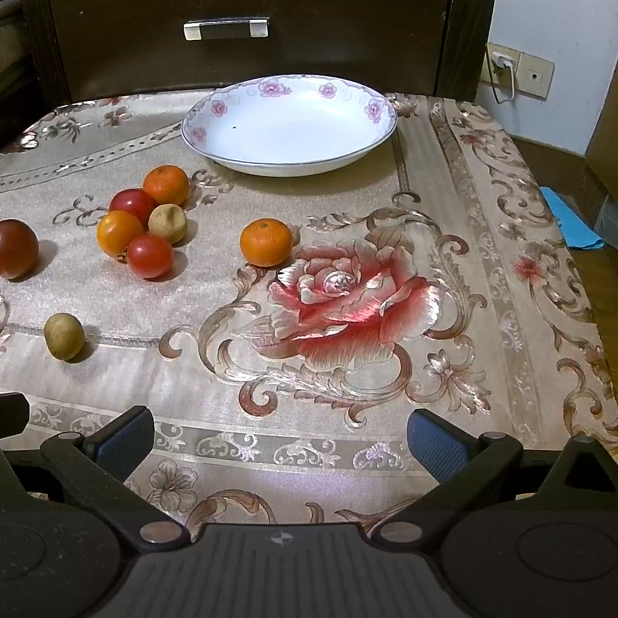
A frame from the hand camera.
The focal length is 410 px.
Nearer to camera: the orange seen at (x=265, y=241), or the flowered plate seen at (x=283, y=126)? the orange
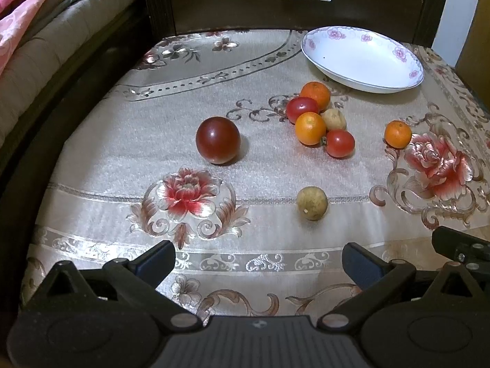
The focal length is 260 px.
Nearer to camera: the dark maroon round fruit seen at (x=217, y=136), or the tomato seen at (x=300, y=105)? the dark maroon round fruit
